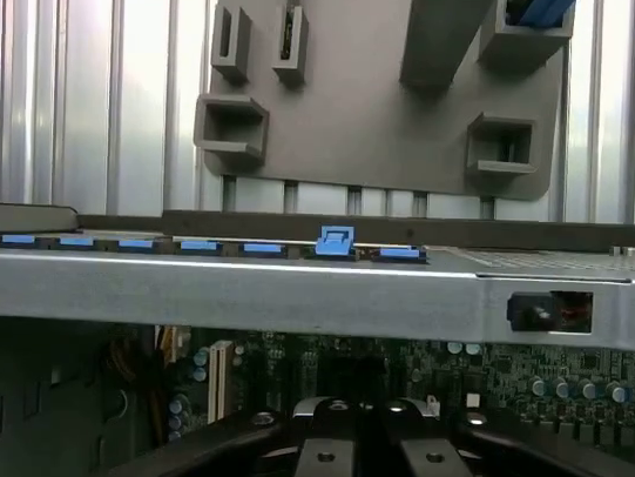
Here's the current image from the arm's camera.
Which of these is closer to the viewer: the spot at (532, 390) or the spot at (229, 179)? The spot at (532, 390) is in front.
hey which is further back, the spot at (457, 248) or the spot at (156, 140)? Farther: the spot at (156, 140)
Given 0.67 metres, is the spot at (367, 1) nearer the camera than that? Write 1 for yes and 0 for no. 1
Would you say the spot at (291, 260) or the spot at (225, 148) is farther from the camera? That would be the spot at (225, 148).
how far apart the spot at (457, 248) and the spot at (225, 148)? Roughly 0.137 metres in a straight line.
